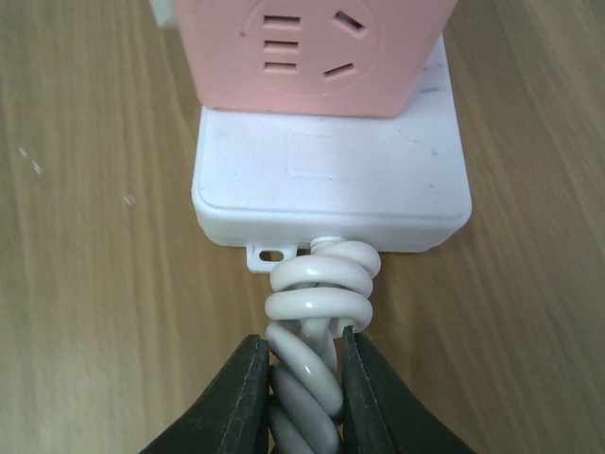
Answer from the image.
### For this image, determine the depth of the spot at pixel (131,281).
Somewhere near 11.6cm.

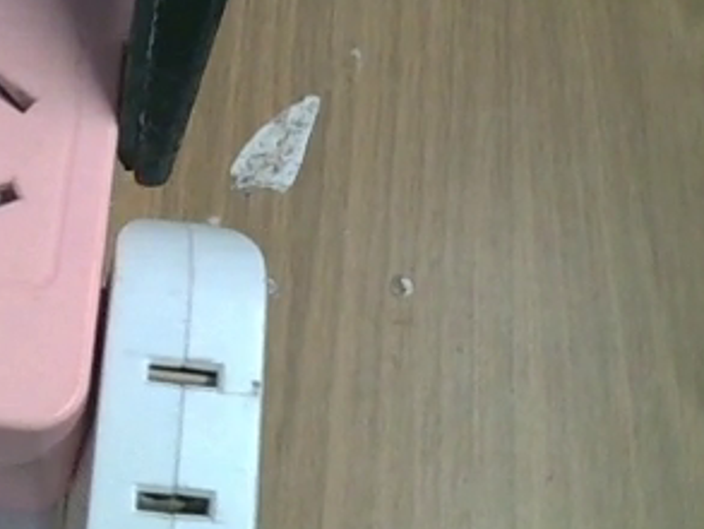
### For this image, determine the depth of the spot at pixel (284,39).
Somewhere near 21.6cm.

